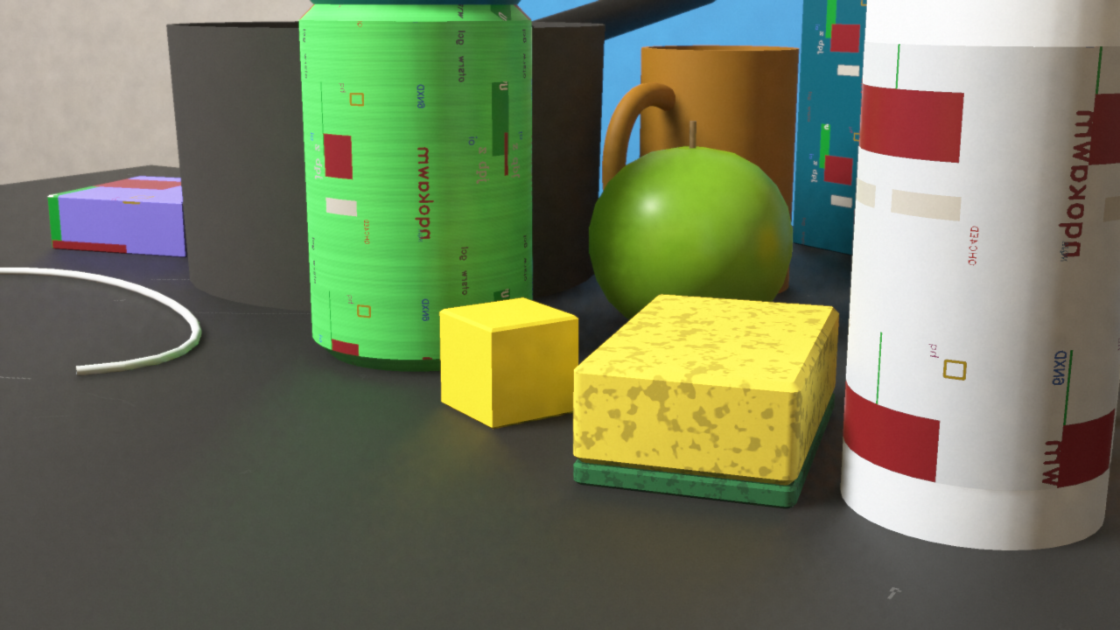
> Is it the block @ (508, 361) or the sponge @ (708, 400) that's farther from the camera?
The block
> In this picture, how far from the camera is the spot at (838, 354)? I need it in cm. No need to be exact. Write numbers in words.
Forty-eight centimetres
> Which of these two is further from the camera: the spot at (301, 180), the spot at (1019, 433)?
The spot at (301, 180)
